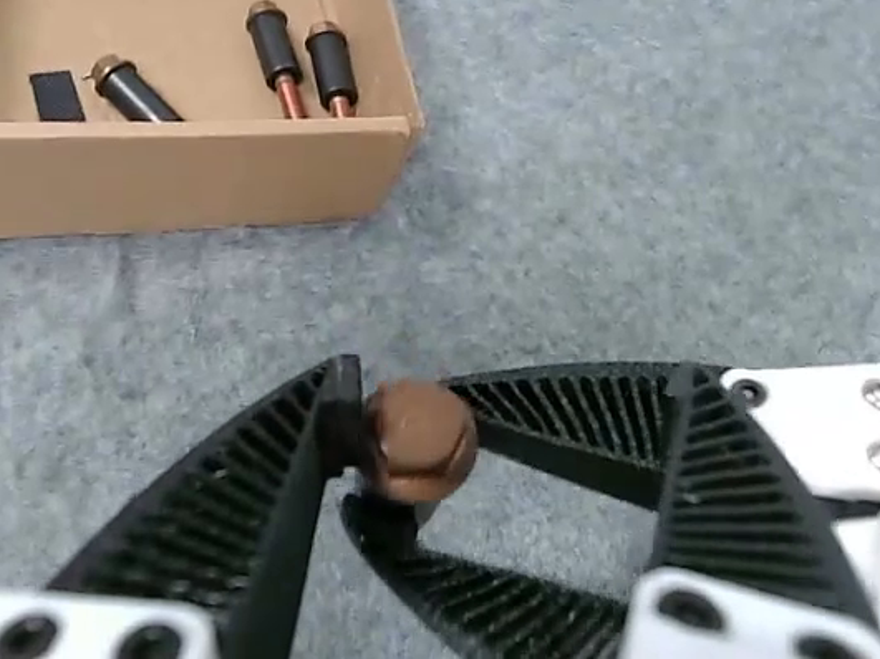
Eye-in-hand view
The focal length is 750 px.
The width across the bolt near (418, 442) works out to 1.8 cm.
